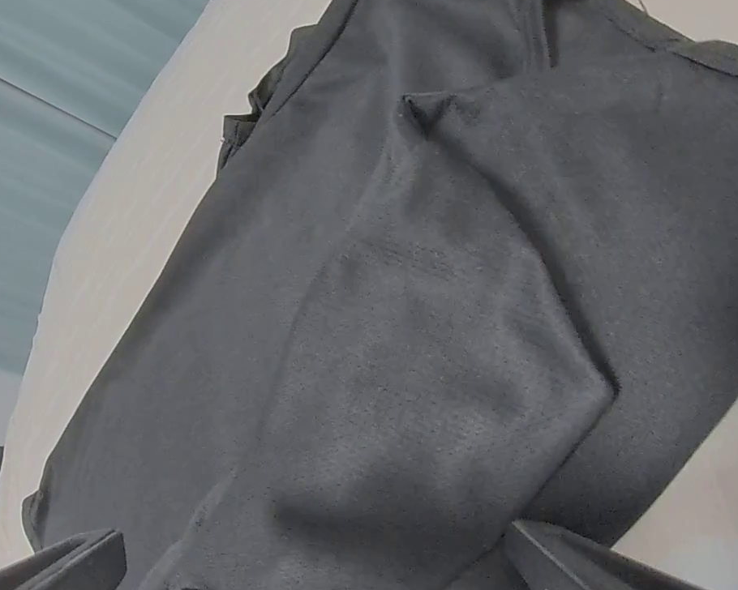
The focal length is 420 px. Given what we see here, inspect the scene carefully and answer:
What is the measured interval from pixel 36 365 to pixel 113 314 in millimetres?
522

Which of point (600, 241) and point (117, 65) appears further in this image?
point (117, 65)

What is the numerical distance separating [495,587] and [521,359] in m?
0.059

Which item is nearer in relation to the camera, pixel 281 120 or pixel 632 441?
pixel 632 441

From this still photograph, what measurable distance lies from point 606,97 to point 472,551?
138mm

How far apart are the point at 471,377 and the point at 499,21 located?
152mm

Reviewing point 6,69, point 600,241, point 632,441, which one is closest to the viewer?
point 632,441

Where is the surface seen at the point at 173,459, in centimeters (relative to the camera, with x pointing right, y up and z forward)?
(-10.3, -8.8, 19.8)

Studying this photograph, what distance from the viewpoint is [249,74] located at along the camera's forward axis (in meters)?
0.358

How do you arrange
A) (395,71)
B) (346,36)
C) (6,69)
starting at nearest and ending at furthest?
(395,71)
(346,36)
(6,69)

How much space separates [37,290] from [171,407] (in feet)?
6.376

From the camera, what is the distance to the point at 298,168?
0.733ft

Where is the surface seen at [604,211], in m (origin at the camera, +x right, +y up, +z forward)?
(0.065, 0.023, 0.109)

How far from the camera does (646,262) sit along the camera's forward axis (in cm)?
9.8

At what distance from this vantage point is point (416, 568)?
9.9 centimetres

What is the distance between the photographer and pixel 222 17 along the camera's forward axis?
24.68 inches

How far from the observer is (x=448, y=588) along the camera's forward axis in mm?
95

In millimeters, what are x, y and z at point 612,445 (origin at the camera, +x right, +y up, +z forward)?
(57, -33, 87)

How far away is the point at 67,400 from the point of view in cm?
39.4

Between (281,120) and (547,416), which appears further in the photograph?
(281,120)

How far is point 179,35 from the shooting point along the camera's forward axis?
1.137 meters

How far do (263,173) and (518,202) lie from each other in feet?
0.505

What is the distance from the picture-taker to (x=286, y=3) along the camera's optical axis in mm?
379
